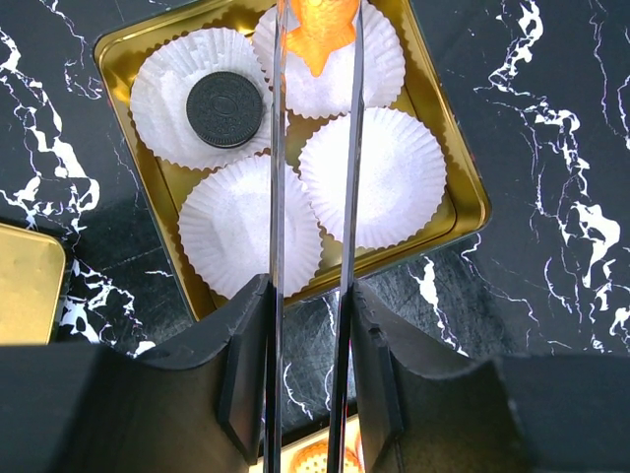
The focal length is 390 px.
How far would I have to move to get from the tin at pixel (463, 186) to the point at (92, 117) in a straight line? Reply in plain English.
Close to 23.9 cm.
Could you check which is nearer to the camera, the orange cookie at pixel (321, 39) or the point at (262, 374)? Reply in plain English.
The point at (262, 374) is nearer the lens.
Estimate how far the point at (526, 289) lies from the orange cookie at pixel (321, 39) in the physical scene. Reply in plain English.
Roughly 20.5 cm in a straight line.
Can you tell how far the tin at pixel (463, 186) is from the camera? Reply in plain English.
About 22.3 cm from the camera.
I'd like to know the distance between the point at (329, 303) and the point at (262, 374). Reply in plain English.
~13.3 cm
